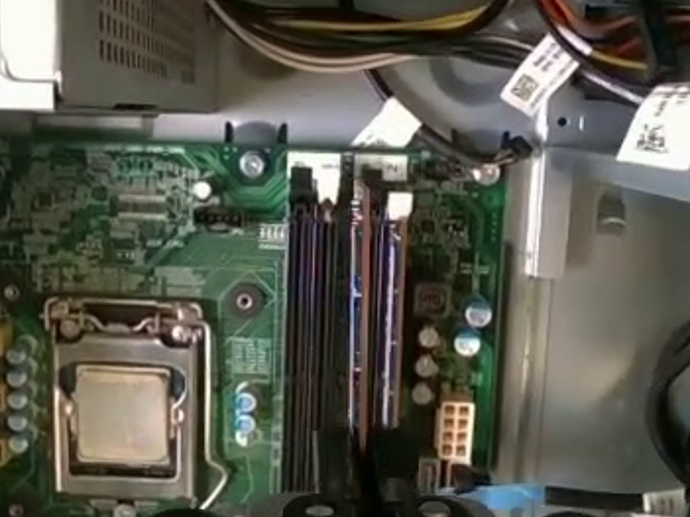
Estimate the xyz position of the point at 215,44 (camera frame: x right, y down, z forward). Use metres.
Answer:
(-0.040, -0.066, 0.233)

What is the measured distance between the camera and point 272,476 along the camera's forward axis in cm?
25.7

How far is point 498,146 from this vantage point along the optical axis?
9.82 inches

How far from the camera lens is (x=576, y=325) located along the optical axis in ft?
0.884

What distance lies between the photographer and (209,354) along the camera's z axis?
24.6cm

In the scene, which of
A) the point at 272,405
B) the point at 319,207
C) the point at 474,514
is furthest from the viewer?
the point at 272,405

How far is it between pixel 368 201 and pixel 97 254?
0.088 meters

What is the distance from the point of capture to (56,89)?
0.313ft

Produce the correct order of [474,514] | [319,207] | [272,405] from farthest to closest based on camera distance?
1. [272,405]
2. [319,207]
3. [474,514]

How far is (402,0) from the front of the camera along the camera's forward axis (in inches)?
9.46

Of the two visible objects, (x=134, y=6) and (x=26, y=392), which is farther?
(x=26, y=392)

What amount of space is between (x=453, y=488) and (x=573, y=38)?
0.451 ft

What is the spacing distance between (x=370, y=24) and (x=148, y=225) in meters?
0.092

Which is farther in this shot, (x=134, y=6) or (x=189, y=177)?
(x=189, y=177)

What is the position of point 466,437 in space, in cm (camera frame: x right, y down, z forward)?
(3.8, 5.5, 24.7)

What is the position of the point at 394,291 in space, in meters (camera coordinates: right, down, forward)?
(0.014, 0.010, 0.232)

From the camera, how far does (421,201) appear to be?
244 mm

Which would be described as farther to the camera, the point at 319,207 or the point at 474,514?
the point at 319,207

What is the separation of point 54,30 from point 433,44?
156 millimetres

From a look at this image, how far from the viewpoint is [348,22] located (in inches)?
9.11

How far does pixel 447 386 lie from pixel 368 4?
0.123 meters

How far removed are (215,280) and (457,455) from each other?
0.093 meters

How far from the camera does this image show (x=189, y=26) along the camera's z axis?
0.192m
